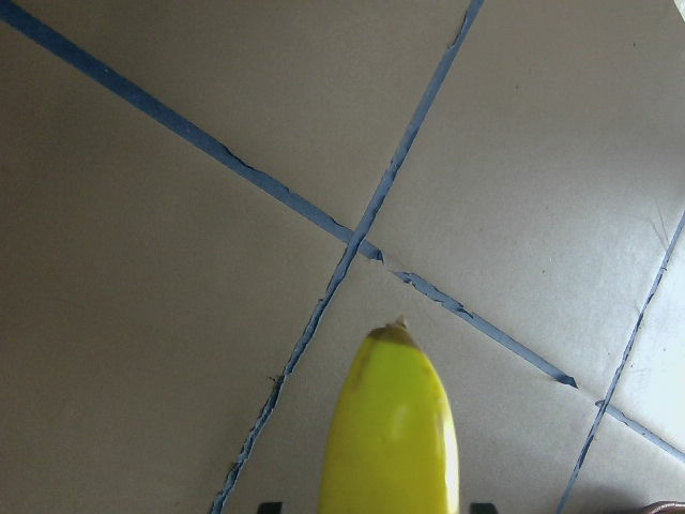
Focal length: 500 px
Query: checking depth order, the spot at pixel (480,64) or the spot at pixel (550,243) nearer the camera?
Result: the spot at pixel (480,64)
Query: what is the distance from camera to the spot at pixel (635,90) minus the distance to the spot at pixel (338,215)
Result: 157 millimetres
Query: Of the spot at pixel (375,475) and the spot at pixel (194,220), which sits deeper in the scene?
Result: the spot at pixel (194,220)
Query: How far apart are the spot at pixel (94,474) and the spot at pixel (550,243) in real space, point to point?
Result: 409 millimetres
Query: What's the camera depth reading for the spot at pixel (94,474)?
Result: 287 millimetres
